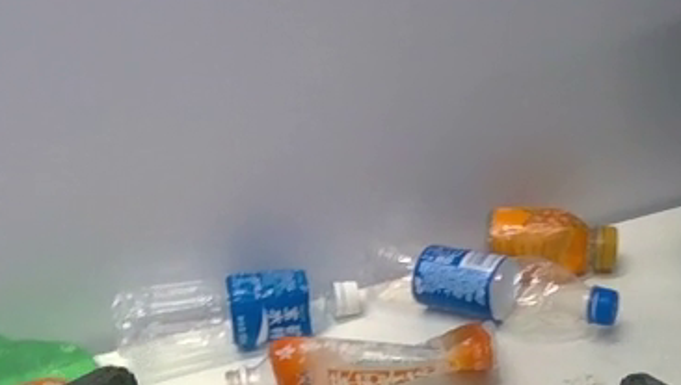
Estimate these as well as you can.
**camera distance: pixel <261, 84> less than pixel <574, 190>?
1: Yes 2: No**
1: Yes

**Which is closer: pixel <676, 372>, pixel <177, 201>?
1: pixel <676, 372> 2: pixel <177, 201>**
1: pixel <676, 372>

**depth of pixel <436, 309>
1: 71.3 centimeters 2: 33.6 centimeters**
1: 71.3 centimeters

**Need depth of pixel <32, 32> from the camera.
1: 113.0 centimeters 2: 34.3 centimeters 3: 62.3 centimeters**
3: 62.3 centimeters

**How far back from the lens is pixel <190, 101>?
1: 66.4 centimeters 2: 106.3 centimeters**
1: 66.4 centimeters

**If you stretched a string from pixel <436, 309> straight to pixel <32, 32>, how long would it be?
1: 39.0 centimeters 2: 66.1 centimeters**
1: 39.0 centimeters

